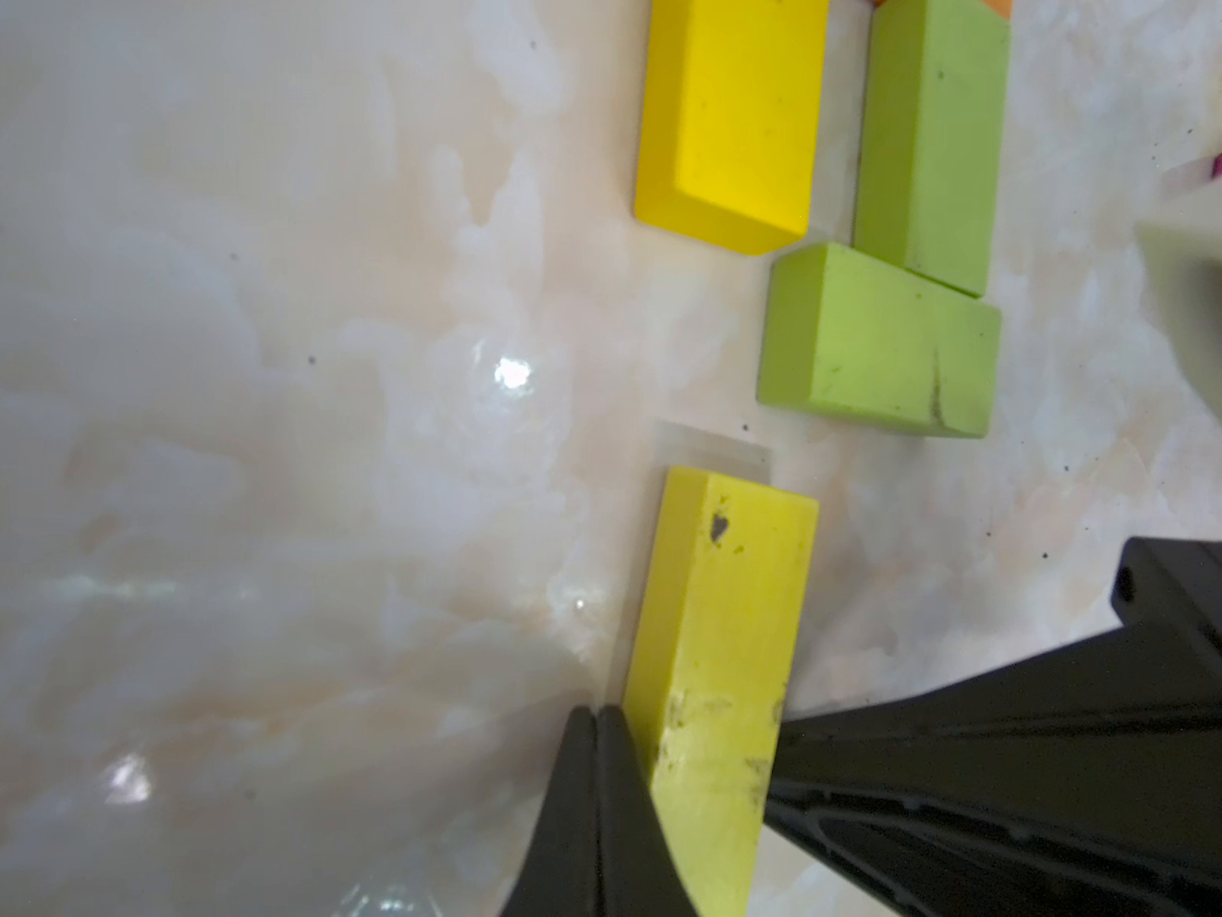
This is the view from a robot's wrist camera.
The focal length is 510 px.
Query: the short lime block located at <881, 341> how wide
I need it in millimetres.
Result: 32
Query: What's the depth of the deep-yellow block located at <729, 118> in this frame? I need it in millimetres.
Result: 87
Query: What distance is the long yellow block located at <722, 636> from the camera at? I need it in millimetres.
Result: 91
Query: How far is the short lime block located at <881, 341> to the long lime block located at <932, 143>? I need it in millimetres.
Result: 43
